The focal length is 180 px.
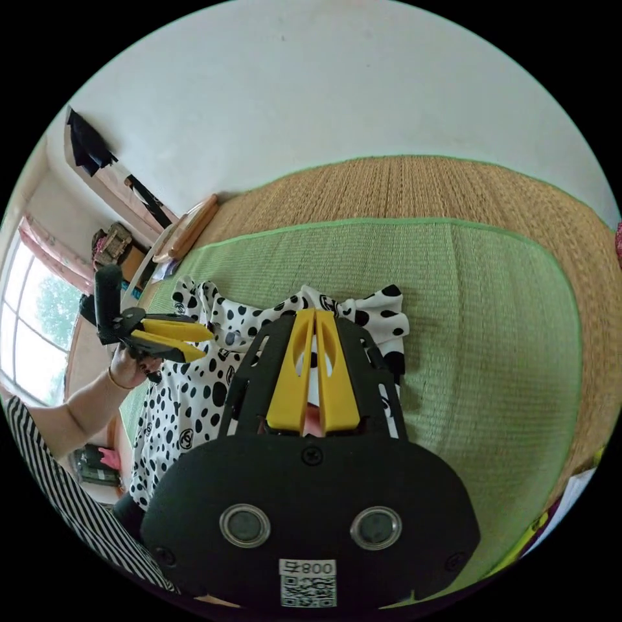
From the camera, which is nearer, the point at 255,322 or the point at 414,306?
the point at 414,306

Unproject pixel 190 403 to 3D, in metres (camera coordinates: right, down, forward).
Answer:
(-0.216, 0.154, 0.259)

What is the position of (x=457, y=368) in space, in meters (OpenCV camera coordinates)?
(0.142, 0.050, 0.140)

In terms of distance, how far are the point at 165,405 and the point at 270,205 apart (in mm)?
560

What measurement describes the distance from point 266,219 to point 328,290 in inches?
11.51

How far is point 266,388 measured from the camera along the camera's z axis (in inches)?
2.71

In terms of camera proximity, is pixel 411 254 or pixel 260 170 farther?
pixel 260 170

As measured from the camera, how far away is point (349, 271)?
24.2cm

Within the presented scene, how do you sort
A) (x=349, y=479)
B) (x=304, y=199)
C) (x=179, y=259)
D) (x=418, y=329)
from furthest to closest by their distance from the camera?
(x=179, y=259) > (x=304, y=199) > (x=418, y=329) > (x=349, y=479)

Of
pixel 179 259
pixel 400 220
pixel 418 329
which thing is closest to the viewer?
pixel 418 329

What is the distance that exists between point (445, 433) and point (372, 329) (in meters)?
0.129

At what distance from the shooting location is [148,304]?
2.016 ft

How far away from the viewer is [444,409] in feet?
0.430

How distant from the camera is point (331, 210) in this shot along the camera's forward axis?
31.7 cm

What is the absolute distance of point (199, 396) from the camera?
258 mm

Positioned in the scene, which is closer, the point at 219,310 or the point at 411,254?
the point at 411,254

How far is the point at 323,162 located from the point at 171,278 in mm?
672

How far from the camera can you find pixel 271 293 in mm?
290

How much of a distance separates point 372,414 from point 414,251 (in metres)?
0.225

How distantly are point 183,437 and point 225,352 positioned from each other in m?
0.180

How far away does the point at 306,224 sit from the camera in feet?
1.066

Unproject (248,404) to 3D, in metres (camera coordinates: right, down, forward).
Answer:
(-0.024, 0.033, 0.062)

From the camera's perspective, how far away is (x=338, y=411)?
0.207 ft
